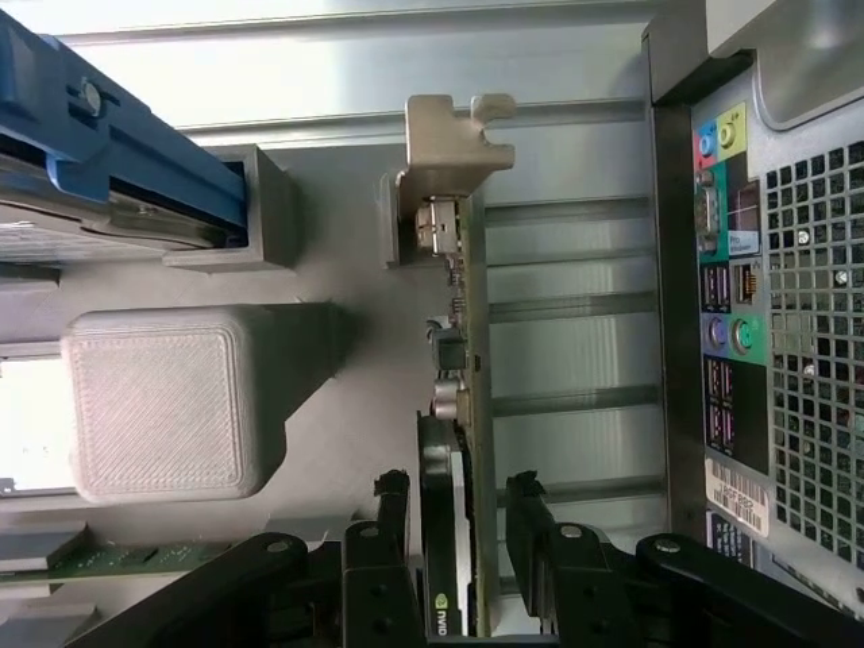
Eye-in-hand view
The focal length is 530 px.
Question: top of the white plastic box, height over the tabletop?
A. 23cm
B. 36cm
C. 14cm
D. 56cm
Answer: C.

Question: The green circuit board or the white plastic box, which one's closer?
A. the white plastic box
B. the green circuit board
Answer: A.

